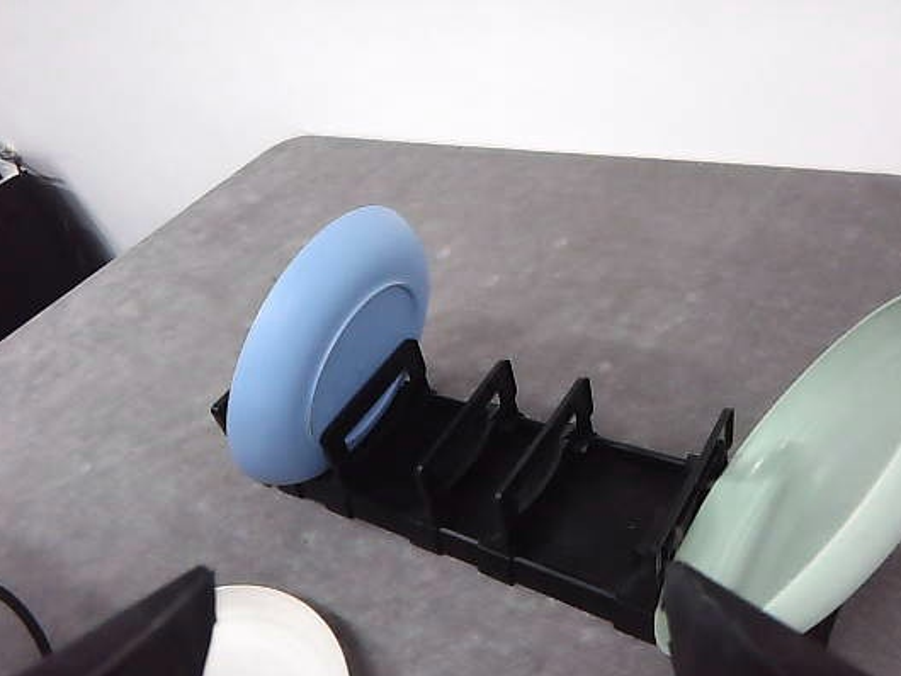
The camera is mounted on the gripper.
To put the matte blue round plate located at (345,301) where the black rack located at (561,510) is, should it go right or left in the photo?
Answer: right
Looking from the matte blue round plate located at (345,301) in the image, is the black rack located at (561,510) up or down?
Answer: down
